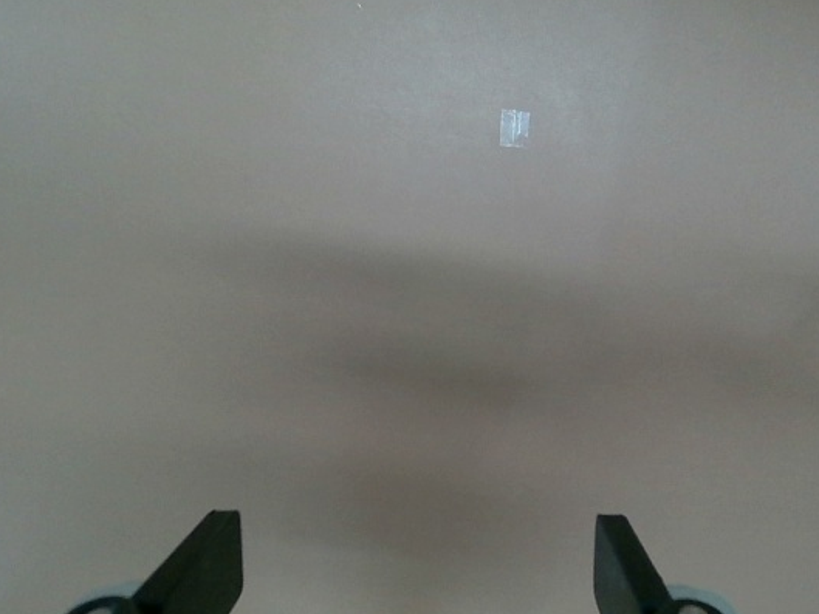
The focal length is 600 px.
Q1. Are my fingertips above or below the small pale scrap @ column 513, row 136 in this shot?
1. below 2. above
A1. 1.

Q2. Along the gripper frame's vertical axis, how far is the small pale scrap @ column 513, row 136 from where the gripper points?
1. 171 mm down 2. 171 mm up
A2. 2.

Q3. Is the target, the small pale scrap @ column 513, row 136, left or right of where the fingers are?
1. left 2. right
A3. 2.

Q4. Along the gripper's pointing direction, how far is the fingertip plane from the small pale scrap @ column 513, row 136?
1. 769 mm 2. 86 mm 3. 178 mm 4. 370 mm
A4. 4.

